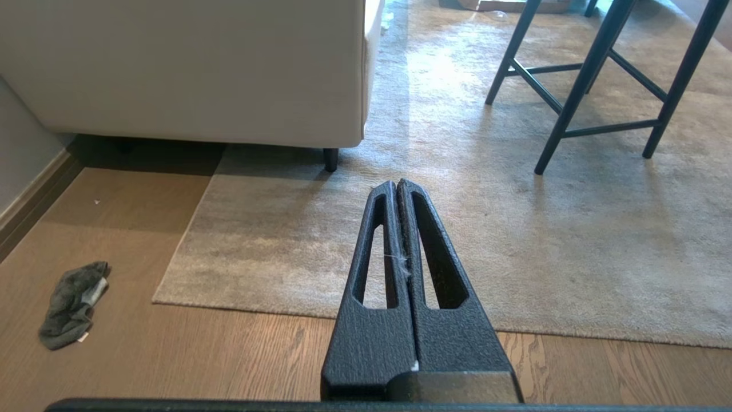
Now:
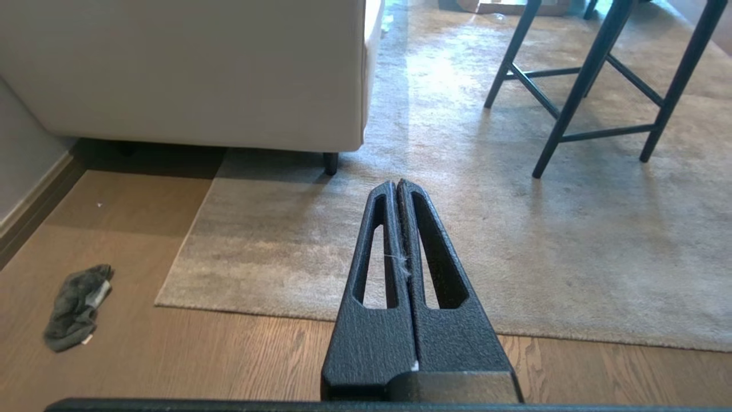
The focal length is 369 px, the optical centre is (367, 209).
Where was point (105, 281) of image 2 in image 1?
[102, 278]
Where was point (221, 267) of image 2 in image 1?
[219, 264]
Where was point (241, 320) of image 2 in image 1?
[240, 318]
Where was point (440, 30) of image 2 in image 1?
[440, 28]
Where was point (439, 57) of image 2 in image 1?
[439, 54]
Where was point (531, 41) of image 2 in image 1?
[532, 38]
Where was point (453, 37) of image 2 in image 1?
[454, 34]
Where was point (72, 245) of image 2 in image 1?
[69, 242]
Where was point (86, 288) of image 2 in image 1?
[82, 285]
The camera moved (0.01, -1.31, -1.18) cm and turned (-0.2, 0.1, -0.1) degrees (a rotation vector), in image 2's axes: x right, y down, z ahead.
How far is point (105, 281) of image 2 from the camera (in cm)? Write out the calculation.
In image 1: (102, 278)
Lens distortion: small
Corrected for the turn = (102, 278) rotated by (0.2, -0.1, 0.1) degrees = (101, 276)
Shift in y = 276 - 281 = -5 px, too small to triangulate
Depth: about 85.4 cm
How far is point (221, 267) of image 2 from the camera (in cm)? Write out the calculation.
In image 1: (219, 264)
Lens distortion: small
Corrected for the turn = (219, 264) rotated by (0.2, -0.1, 0.1) degrees = (218, 262)
Shift in y = 262 - 267 = -5 px, too small to triangulate
Depth: about 88.8 cm
